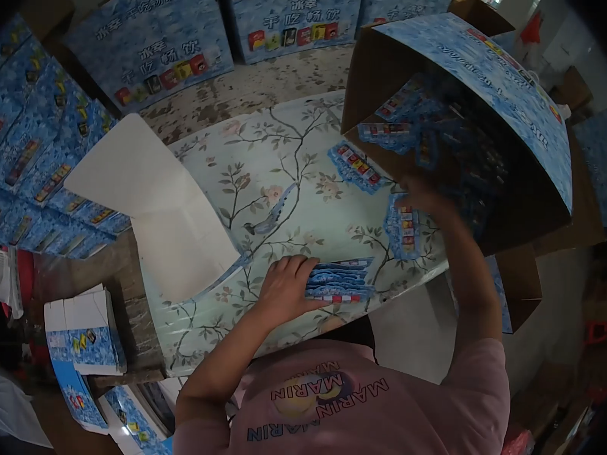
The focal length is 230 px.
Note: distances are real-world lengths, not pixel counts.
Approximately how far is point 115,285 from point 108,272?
0.133ft

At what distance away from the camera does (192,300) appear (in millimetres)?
440

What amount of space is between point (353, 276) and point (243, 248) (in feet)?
0.756

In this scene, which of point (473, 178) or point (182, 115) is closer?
point (473, 178)

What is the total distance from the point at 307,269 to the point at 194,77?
69.7cm

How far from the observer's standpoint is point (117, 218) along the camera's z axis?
414 millimetres

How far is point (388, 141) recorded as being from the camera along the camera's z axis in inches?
20.67

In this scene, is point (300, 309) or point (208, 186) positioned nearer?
point (300, 309)

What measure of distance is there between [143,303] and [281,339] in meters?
0.340

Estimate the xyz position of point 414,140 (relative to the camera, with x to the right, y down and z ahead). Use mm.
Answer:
(285, -224, 521)

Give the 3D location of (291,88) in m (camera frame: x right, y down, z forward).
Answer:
(-0.033, -0.411, 0.604)

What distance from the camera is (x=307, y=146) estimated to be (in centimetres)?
54.6

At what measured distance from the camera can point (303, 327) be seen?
427mm

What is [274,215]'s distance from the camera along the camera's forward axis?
1.642 ft

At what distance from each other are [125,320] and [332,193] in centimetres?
59.4

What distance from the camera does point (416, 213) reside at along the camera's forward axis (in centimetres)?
48.2

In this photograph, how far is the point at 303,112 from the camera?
0.579 metres

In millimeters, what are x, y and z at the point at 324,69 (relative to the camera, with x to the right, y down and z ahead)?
(74, -514, 633)

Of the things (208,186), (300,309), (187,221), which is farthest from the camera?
(208,186)

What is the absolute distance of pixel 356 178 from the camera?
1.718ft

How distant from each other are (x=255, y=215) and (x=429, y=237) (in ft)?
1.315

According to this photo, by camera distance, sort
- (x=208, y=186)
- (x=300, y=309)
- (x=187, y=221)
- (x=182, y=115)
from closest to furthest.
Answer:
(x=300, y=309)
(x=187, y=221)
(x=208, y=186)
(x=182, y=115)
